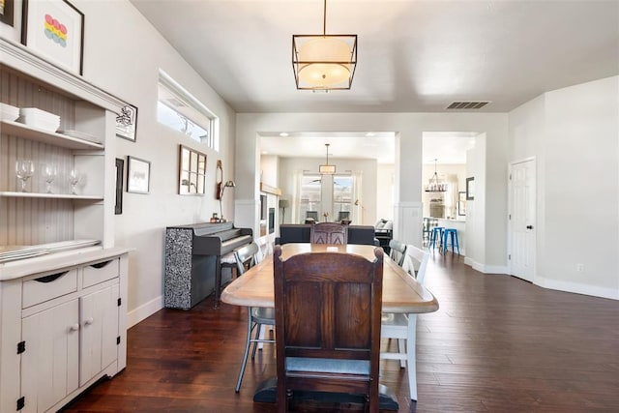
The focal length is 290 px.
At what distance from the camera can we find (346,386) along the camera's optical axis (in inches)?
45.8

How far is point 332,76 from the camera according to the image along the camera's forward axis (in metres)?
2.39

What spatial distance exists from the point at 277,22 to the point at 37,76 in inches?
83.6

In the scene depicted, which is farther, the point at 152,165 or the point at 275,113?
the point at 275,113

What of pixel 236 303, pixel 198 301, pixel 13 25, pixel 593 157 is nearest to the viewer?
pixel 236 303

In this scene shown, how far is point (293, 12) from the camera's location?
2.71m

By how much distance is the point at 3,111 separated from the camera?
138 cm

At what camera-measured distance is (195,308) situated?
3.33 m

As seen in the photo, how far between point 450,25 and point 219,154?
3652 millimetres

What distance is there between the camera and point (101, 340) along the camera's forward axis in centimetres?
179

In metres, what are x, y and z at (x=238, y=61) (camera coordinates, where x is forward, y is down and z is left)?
(3.68, -1.84, 0.90)

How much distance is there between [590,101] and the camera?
4.14 m

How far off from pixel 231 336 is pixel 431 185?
354 inches

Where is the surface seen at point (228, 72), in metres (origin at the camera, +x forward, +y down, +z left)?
(3.97, -1.84, 1.10)

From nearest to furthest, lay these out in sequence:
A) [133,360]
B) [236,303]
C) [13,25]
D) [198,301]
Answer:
[236,303] < [13,25] < [133,360] < [198,301]

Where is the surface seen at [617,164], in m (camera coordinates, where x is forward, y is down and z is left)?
(3.94, -0.56, -4.17)

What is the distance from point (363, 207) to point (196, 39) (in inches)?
317

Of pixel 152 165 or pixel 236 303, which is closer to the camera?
pixel 236 303

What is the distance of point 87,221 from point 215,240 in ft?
4.50

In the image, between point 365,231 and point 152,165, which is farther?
point 365,231

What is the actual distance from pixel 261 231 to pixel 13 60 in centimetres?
632

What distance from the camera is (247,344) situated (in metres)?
1.93

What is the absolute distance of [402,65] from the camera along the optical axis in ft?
12.2
